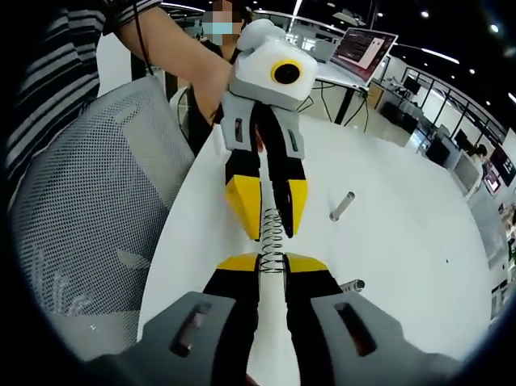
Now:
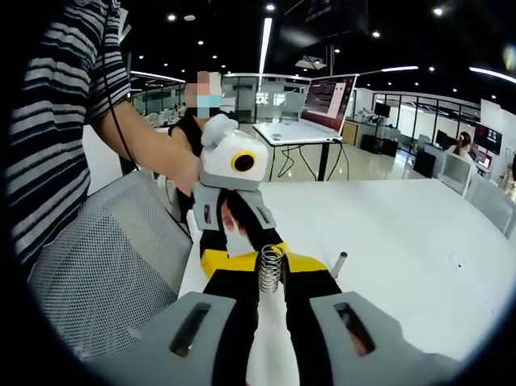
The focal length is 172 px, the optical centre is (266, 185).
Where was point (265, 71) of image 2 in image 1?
[299, 14]
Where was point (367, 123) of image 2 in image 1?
[393, 93]
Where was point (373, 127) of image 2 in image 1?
[398, 98]
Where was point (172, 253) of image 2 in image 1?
[173, 166]
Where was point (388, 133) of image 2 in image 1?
[411, 110]
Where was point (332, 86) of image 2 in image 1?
[369, 39]
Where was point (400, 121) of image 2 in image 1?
[426, 104]
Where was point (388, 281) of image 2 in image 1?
[385, 243]
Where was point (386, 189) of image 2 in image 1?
[399, 156]
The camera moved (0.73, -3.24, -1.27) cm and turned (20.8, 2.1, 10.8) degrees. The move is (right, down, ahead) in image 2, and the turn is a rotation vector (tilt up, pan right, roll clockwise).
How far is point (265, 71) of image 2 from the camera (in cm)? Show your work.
Match in image 1: (299, 14)
Lens distortion: too large to triangulate
Depth: about 472.8 cm
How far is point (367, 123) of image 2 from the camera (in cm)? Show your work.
Match in image 1: (393, 93)
Lens distortion: too large to triangulate
Depth: about 400.0 cm
